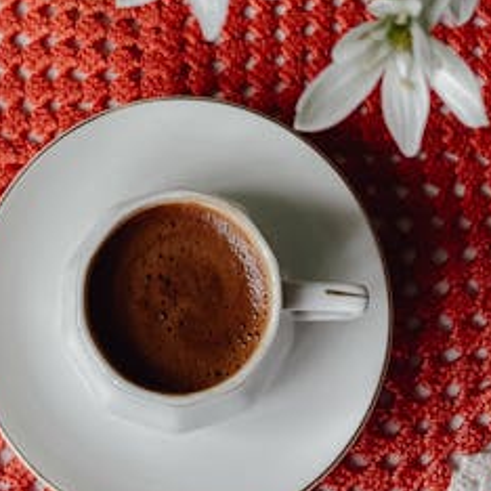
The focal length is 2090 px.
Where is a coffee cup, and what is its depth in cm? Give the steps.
Pixel: (187, 309)
Endpoints: (66, 317), (368, 296)
Size in the image = √((368 − 66)² + (317 − 296)²) = 303 px
Physical size ≈ 8.1 cm
Distance = focal length × physical size ÷ size in the image = 2090 × 8.1 ÷ 303 = 55.9 cm
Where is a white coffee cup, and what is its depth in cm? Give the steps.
Pixel: (248, 372)
Endpoints: (68, 343), (368, 294)
Size in the image = √((368 − 68)² + (343 − 294)²) = 304 px
Physical size ≈ 8.0 cm
Distance = focal length × physical size ÷ size in the image = 2090 × 8.0 ÷ 304 = 55.0 cm
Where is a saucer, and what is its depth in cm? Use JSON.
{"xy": [55, 380], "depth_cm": 58.0}
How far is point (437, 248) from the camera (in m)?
0.609
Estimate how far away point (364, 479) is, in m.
0.594
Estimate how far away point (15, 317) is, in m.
0.586
